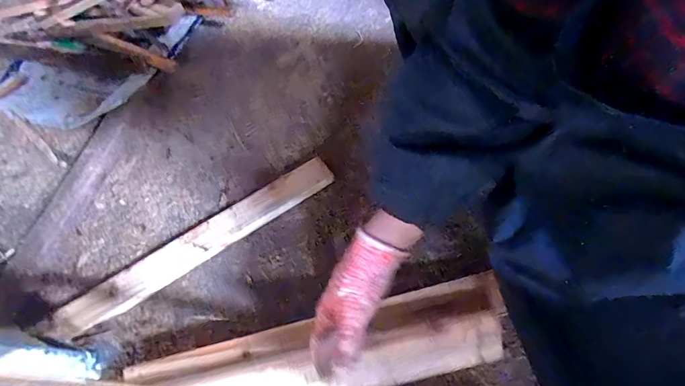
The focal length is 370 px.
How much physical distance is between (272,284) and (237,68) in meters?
0.467

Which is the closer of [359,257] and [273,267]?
[359,257]

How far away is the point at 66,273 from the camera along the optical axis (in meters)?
0.597

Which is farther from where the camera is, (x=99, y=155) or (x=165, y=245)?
(x=99, y=155)

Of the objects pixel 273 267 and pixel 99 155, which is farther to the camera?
pixel 99 155

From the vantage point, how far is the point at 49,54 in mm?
826

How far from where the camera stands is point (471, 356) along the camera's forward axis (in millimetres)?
484

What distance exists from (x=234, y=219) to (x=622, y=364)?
1.680ft

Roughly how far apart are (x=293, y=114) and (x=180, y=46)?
29.4cm

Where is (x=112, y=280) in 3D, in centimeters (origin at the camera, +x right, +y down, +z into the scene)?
(-34.9, 13.3, 56.9)

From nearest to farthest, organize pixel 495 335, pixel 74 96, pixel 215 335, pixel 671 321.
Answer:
1. pixel 671 321
2. pixel 495 335
3. pixel 215 335
4. pixel 74 96

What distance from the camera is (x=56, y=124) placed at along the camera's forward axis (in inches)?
29.89

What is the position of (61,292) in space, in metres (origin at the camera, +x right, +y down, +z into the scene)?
(-0.437, 0.154, 0.583)

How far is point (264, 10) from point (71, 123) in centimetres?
48.2

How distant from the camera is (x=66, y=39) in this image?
2.754 feet

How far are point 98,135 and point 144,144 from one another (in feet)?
0.279

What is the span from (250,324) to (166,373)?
12.7cm

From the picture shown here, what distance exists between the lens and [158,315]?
55.9cm

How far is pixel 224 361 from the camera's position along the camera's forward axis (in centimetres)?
47.2

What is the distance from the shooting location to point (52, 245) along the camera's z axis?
60.4 cm

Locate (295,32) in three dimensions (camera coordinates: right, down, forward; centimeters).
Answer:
(-10.5, -36.0, 84.1)

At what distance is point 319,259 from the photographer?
59.5 centimetres

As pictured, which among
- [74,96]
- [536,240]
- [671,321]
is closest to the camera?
[671,321]
